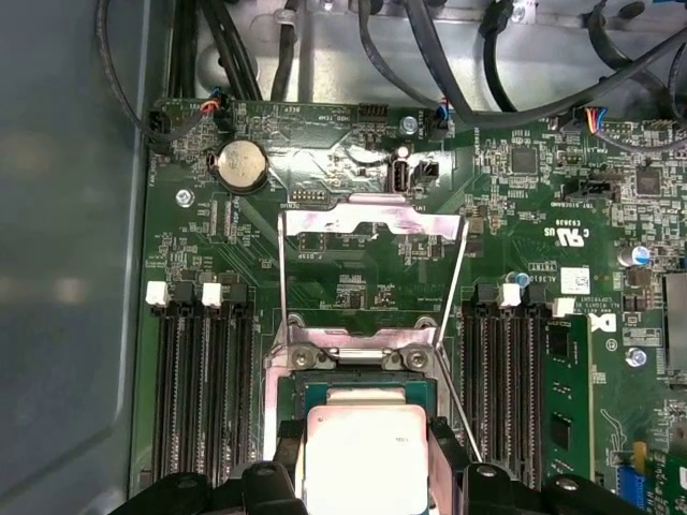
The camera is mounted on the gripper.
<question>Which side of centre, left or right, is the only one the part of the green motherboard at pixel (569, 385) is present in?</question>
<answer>Right.</answer>
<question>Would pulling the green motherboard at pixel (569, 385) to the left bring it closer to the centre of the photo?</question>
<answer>Yes.</answer>
